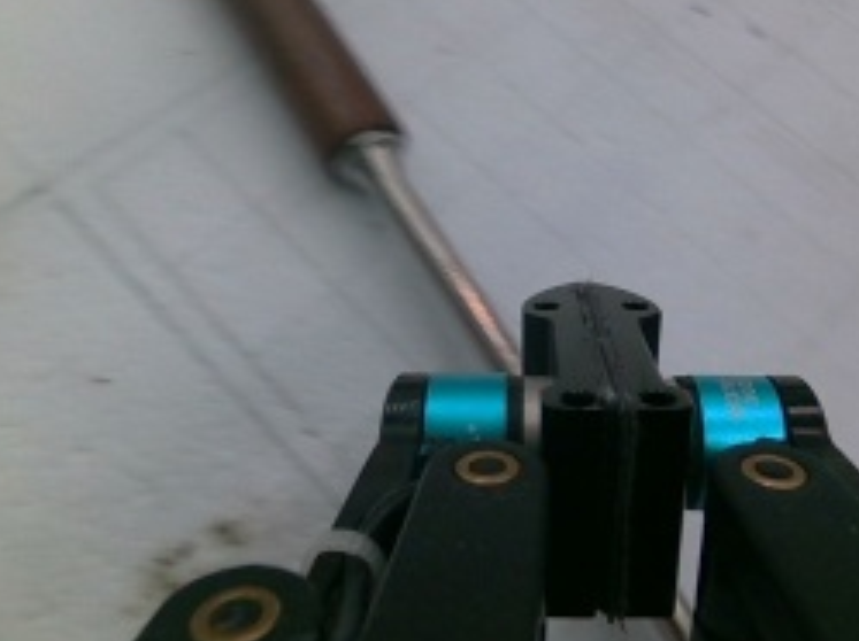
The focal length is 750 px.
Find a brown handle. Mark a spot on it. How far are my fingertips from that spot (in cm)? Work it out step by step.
Where the fingertips would meet: pixel (574, 363), depth ~ 11.4 cm
Brown handle: pixel (339, 108), depth ~ 14.4 cm
Forward = object depth - fingertip depth = 14.4 - 11.4 = 3.0 cm
Right of the fingertips ~ -4.3 cm
Down from the fingertips ~ -4.7 cm
Straight-line distance = sqrt(forward**2 + right**2 + down**2) = sqrt(3.0**2 + (-4.3)**2 + (-4.7)**2) = 7.0 cm
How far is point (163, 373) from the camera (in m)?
0.129
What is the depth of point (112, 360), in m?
0.129
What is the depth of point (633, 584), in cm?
7.6
